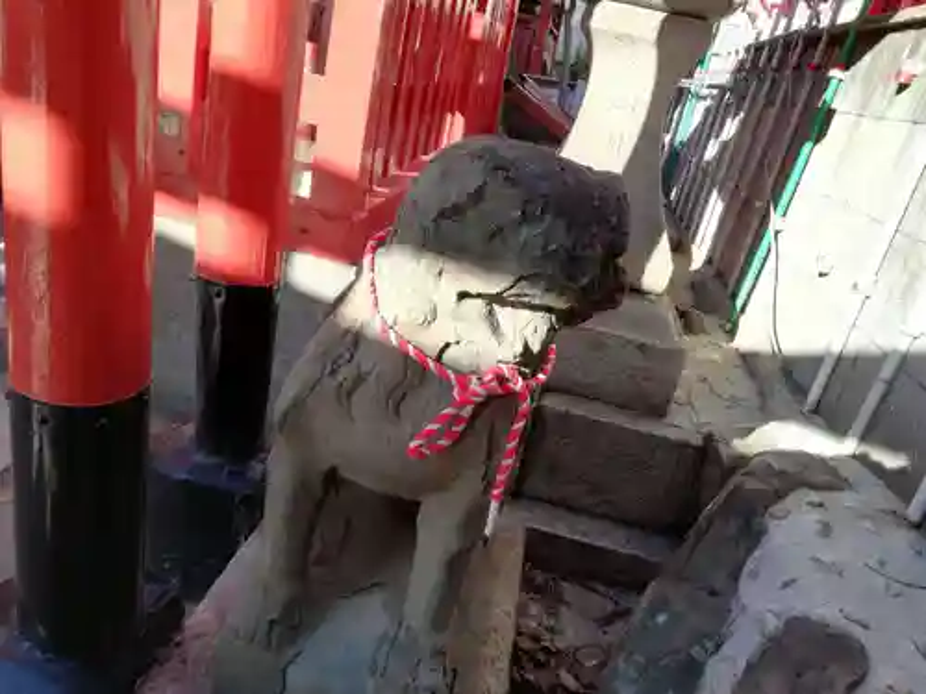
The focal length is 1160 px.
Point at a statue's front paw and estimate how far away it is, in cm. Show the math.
Position in the image: (269, 619)
Edges: (228, 633), (304, 606)
Size in the image = sqrt((304 - 228)^2 + (633 - 606)^2) = 81 px
Real size: about 9.2 cm
Distance from the camera = focal length * real size / size in the image = 1160 * 9.2 / 81 = 131.8 cm
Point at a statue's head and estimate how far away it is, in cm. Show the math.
Position in the image: (502, 250)
Edges: (384, 306), (625, 195)
Size in the image = sqrt((625 - 384)^2 + (306 - 195)^2) = 265 px
Real size: about 26.7 cm
Distance from the camera = focal length * real size / size in the image = 1160 * 26.7 / 265 = 116.9 cm
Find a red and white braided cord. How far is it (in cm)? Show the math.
Position in the image: (463, 393)
Edges: (367, 245), (512, 470)
Size in the image = sqrt((512 - 367)^2 + (470 - 245)^2) = 268 px
Real size: about 27.6 cm
Distance from the camera = focal length * real size / size in the image = 1160 * 27.6 / 268 = 119.5 cm
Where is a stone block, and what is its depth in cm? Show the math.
Position in the image: (612, 463)
Edges: (528, 439), (697, 489)
Size in the image = sqrt((697 - 528)^2 + (489 - 439)^2) = 176 px
Real size: about 30.8 cm
Distance from the camera = focal length * real size / size in the image = 1160 * 30.8 / 176 = 203.0 cm
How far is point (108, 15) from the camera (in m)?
1.208
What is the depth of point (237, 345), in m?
1.824
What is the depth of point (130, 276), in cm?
132.9
